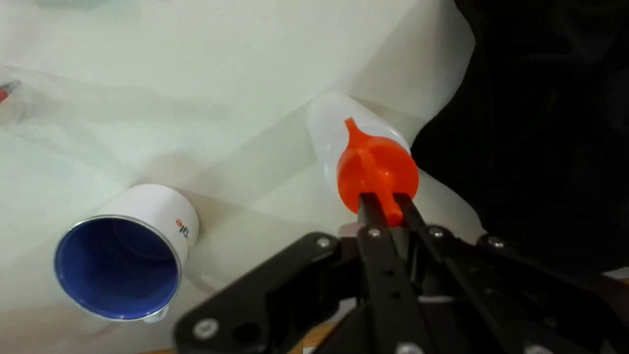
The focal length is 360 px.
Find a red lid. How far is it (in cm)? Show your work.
Position in the image: (376, 168)
Endpoints: (339, 158), (414, 196)
Size in pixels = √((414 - 339)² + (196 - 158)²) = 84 px
Physical size ≈ 4.2 cm
Distance = focal length · physical size / size in pixels = 360 · 4.2 / 84 = 18.0 cm
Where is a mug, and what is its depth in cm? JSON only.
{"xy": [123, 250], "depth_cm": 36.5}
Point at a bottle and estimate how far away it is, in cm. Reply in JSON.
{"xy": [361, 148], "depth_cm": 17.8}
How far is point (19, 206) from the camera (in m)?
0.356
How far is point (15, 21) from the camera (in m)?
0.305
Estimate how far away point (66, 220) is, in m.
0.364
